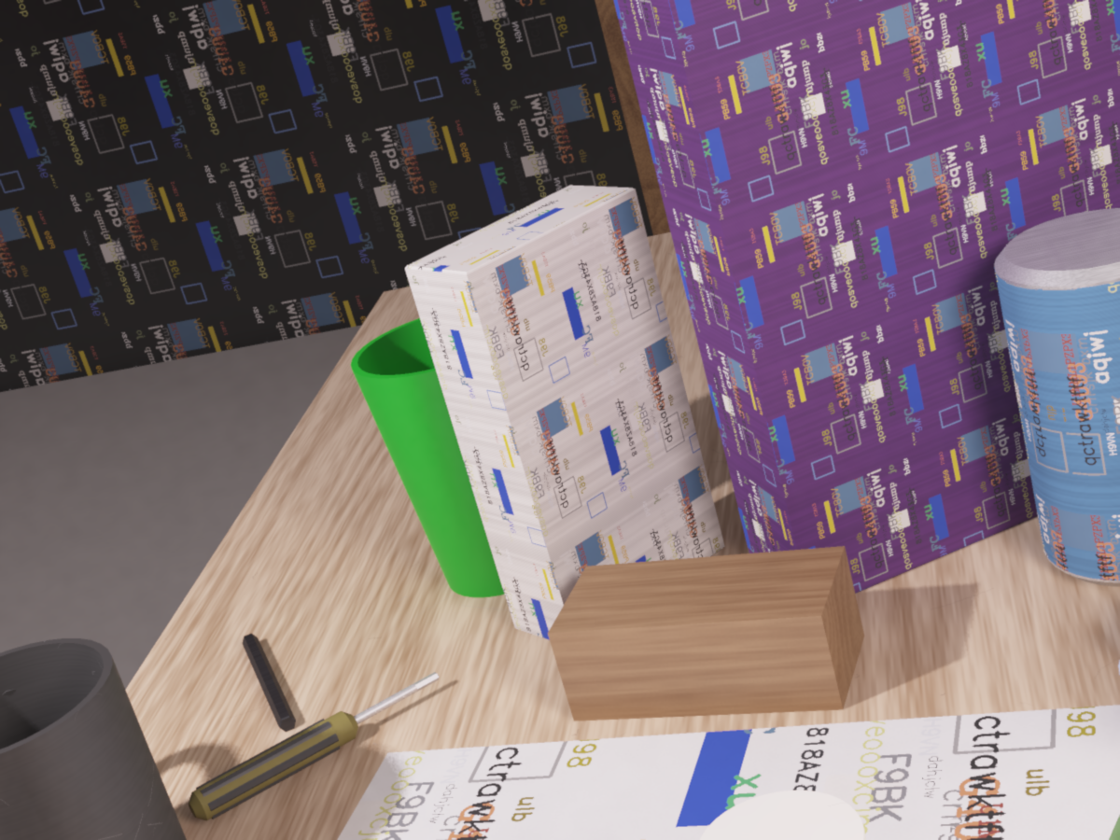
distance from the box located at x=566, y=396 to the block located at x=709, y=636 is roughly 11.4 centimetres
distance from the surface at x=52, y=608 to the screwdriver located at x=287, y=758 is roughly 210.2 centimetres
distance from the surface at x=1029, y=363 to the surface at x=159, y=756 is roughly 36.6 centimetres
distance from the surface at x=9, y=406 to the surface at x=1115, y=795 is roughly 339.5 centimetres
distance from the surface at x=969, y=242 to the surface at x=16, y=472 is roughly 285.9 centimetres
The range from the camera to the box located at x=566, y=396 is 67.1 centimetres.
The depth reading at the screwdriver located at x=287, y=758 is 65.5 centimetres.
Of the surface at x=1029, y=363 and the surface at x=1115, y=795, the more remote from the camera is the surface at x=1029, y=363.
